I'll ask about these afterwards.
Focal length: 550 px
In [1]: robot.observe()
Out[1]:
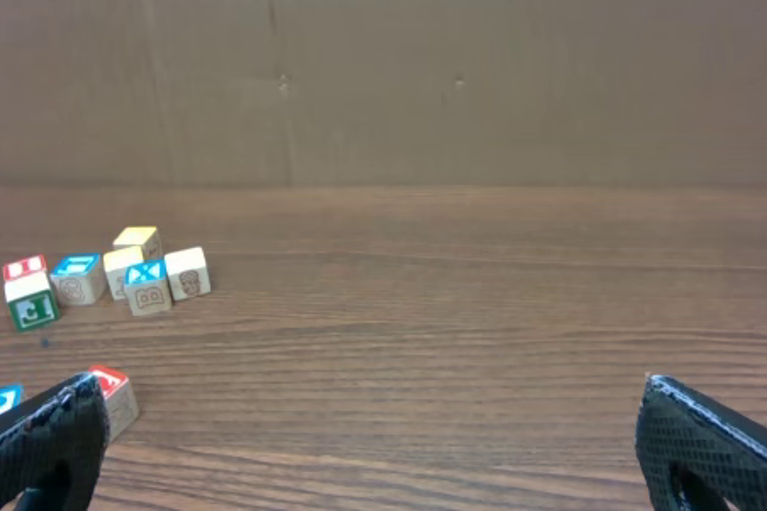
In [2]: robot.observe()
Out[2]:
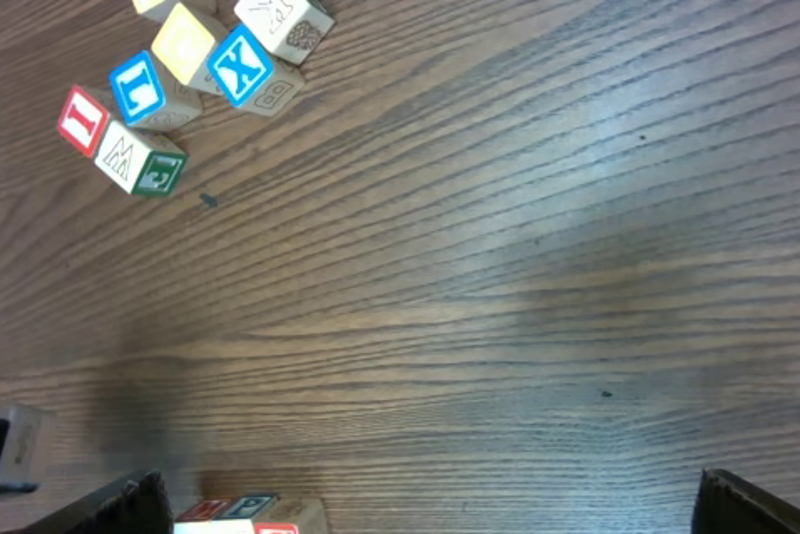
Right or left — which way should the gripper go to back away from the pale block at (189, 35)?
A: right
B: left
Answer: A
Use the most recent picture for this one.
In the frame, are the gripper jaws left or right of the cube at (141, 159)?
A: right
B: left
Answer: A
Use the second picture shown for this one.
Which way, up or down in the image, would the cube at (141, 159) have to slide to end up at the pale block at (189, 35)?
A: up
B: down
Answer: A
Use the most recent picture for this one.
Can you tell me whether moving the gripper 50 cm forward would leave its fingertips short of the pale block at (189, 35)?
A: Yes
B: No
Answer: B
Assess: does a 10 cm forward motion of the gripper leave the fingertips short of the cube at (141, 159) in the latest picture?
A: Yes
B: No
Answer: A
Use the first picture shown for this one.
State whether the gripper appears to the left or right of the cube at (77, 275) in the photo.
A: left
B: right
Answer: B
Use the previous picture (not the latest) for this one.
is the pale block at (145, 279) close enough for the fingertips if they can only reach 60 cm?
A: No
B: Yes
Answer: B
